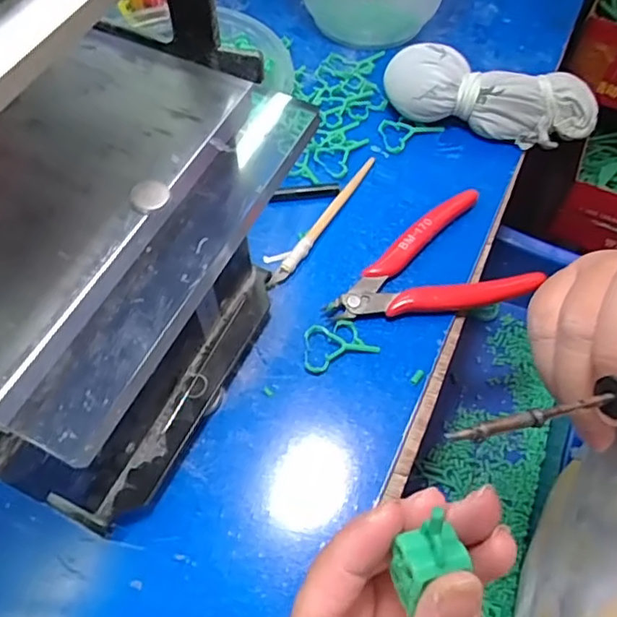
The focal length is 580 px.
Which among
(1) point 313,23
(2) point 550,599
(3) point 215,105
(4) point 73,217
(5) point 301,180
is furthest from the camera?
(1) point 313,23

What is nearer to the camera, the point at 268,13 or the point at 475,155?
the point at 475,155

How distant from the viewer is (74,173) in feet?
0.602

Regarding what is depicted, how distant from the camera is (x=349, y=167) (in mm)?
378

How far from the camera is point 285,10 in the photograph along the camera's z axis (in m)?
0.460

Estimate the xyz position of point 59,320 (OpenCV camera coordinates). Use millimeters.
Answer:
(-69, 3, 159)

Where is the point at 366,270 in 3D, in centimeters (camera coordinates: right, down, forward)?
(3.4, -2.2, 33.5)

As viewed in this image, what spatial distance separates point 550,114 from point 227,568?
327 millimetres

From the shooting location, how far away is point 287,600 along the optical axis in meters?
0.257

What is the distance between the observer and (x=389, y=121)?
1.287 ft

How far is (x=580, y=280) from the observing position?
0.199 metres

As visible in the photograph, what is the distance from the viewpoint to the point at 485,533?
0.174 metres

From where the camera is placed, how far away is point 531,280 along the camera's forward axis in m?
0.324

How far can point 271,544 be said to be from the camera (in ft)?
0.881

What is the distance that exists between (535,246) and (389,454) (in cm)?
22.2

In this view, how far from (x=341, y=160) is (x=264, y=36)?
9.0 cm

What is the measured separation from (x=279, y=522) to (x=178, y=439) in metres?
0.063

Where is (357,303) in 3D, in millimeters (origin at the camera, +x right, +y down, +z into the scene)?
(28, -3, 322)

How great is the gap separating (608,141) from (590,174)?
7.4 cm

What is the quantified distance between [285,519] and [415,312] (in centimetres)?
13.1

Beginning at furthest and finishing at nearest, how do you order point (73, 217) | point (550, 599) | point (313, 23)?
point (313, 23)
point (550, 599)
point (73, 217)

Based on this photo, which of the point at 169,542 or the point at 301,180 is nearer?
the point at 169,542
